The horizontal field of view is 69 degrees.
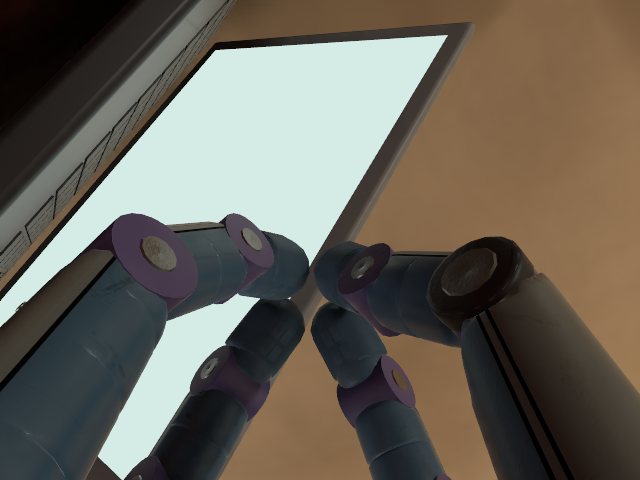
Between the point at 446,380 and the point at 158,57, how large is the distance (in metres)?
0.633

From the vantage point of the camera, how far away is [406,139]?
0.267 m

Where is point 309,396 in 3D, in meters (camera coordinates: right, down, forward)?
(-0.015, 0.219, 0.656)

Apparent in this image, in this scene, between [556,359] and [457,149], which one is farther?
[457,149]

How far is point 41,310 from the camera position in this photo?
70 mm

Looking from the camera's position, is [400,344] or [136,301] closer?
[136,301]

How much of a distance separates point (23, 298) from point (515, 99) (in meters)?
0.625

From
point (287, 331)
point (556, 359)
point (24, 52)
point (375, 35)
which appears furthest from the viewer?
point (375, 35)

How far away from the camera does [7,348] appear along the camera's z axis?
62 mm

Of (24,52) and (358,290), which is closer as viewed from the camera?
(358,290)

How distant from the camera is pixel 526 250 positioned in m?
0.706

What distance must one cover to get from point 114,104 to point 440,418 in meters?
0.672

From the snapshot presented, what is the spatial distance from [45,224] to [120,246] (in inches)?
11.16

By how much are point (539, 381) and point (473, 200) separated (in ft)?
2.070

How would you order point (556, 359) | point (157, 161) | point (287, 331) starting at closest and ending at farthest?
point (556, 359), point (287, 331), point (157, 161)

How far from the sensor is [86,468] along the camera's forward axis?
0.063m

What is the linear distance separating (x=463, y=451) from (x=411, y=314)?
0.742 meters

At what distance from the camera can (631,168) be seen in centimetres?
72.8

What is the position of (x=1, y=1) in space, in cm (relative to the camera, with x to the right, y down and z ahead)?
(-11.1, -8.3, 16.4)

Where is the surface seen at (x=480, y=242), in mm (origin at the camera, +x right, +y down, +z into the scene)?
(35, 1, 101)

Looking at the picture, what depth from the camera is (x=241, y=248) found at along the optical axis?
128mm

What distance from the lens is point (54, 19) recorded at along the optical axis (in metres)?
0.208

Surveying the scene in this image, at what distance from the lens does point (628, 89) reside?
699 mm
